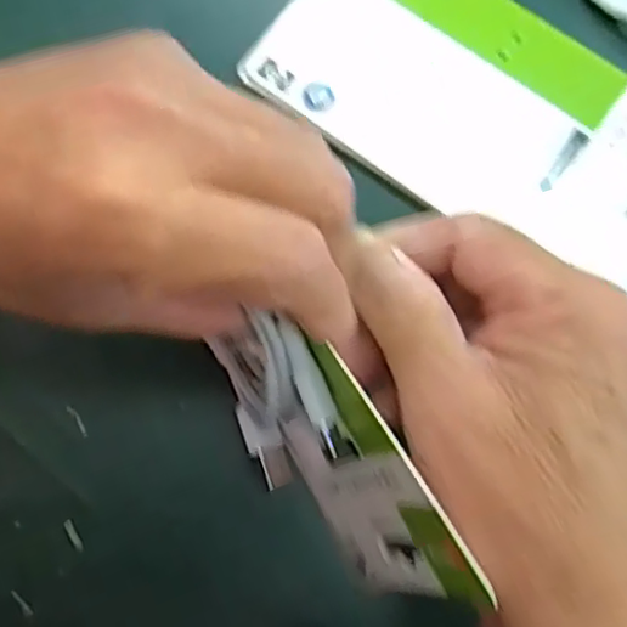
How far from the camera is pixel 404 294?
0.777 ft

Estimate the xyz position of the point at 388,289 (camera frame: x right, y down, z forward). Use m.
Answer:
(0.022, -0.008, 0.237)

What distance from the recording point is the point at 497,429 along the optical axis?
0.209 meters

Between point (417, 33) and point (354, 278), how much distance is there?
150 millimetres

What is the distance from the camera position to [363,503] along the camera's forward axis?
26.3 centimetres

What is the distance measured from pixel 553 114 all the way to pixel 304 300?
0.198m

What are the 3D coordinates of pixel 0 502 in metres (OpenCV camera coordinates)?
(-0.122, 0.073, 0.289)

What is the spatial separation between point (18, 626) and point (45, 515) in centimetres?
4.0

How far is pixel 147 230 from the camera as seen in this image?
0.525 feet

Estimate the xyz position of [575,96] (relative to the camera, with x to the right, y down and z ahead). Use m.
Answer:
(0.111, -0.094, 0.334)

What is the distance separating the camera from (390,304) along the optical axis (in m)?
0.235

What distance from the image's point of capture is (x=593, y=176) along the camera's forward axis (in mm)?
327

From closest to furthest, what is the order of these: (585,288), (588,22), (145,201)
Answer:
(145,201) → (585,288) → (588,22)

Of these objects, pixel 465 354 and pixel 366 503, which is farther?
pixel 366 503

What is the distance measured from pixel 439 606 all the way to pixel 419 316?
0.131m

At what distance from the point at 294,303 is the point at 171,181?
40 mm

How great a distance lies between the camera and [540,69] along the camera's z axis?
335 millimetres

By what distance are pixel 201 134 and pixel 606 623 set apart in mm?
155

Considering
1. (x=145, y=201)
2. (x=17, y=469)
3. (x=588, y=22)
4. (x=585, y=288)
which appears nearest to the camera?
(x=145, y=201)

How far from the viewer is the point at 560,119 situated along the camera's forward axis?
1.067 ft

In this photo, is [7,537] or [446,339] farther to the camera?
[7,537]

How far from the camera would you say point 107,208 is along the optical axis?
0.156m

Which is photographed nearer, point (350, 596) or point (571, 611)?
point (571, 611)
